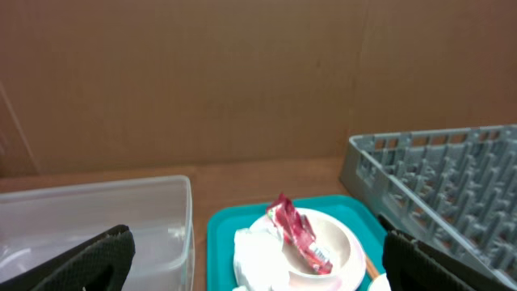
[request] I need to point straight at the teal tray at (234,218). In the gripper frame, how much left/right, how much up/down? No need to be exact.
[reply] Left 5 cm; down 27 cm
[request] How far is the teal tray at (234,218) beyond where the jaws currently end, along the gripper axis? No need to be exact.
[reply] 31 cm
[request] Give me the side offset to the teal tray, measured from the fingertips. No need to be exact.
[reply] Left 5 cm
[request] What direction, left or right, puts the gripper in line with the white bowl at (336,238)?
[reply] Right
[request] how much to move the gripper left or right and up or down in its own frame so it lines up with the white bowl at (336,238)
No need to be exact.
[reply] Right 12 cm; down 24 cm
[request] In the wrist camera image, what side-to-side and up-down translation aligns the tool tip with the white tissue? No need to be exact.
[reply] Right 0 cm; down 22 cm
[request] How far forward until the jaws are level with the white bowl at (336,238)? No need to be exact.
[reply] 24 cm
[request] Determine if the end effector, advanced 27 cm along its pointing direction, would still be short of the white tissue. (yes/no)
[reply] No
